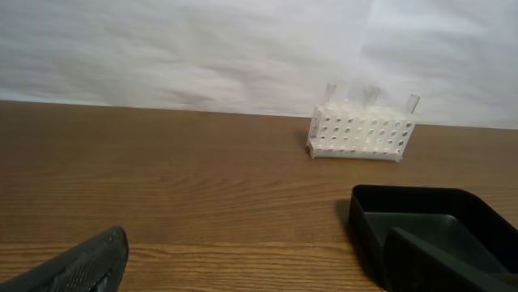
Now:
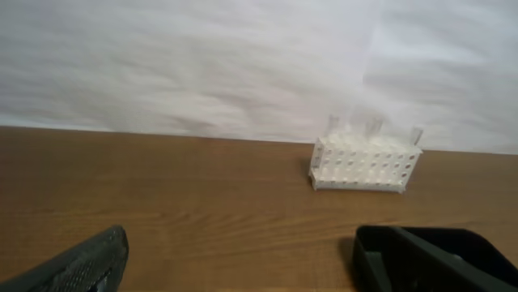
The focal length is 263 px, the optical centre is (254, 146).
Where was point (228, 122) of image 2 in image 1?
[227, 96]
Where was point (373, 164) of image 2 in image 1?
[370, 131]
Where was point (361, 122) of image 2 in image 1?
[359, 96]
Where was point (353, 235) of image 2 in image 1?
[349, 196]
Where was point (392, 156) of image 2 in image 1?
[389, 123]
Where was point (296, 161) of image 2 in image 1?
[294, 134]
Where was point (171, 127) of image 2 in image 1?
[169, 101]
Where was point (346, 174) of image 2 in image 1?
[344, 142]
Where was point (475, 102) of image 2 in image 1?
[474, 75]
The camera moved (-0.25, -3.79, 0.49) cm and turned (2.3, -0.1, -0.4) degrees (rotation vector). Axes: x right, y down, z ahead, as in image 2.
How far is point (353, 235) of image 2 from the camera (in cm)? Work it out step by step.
In image 1: (349, 196)
Lens distortion: small
With the camera's turn undone = (349, 196) rotated by (-2.3, 0.1, 0.4) degrees = (350, 208)
Parallax in y = 208 - 235 = -27 px
Pixels from centre = 208 - 146 = 62 px
Depth = (focal length × move down - pixels from centre × move ahead) / parallax = (263 × (-3.79) - 62 × 0.49) / (-27) = (-996.77 - 30.38) / (-27) = -1027.15 / (-27) = 38.0 cm
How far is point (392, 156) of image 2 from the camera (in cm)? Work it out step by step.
In image 1: (389, 123)
Lens distortion: small
With the camera's turn undone = (389, 123) rotated by (-2.3, 0.1, 0.4) degrees = (389, 135)
Parallax in y = 135 - 156 = -21 px
Pixels from centre = 135 - 146 = -11 px
Depth = (focal length × move down - pixels from centre × move ahead) / parallax = (263 × (-3.79) - (-11) × 0.49) / (-21) = (-996.77 - (-5.39)) / (-21) = -991.38 / (-21) = 47.2 cm
